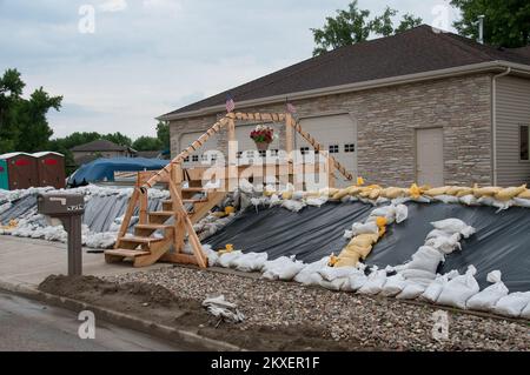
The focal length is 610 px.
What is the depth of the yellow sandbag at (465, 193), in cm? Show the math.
Edges: (455, 195), (472, 191)
Real size ~ 24.9 cm
Size in the image = sqrt((472 - 455)**2 + (195 - 191)**2) = 17 px
Depth = focal length * real size / size in the image = 610 * 24.9 / 17 = 893.5 cm
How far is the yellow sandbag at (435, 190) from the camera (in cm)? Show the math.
Edges: (423, 192), (448, 189)
Real size ~ 36.6 cm
Size in the image = sqrt((448 - 423)**2 + (192 - 189)**2) = 25 px
Depth = focal length * real size / size in the image = 610 * 36.6 / 25 = 893.0 cm
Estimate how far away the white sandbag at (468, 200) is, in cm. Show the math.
Edges: (459, 200), (476, 199)
Real size ~ 23.5 cm
Size in the image = sqrt((476 - 459)**2 + (200 - 199)**2) = 17 px
Depth = focal length * real size / size in the image = 610 * 23.5 / 17 = 843.2 cm
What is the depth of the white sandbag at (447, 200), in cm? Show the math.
Edges: (433, 198), (458, 199)
Real size ~ 35.9 cm
Size in the image = sqrt((458 - 433)**2 + (199 - 198)**2) = 25 px
Depth = focal length * real size / size in the image = 610 * 35.9 / 25 = 876.0 cm
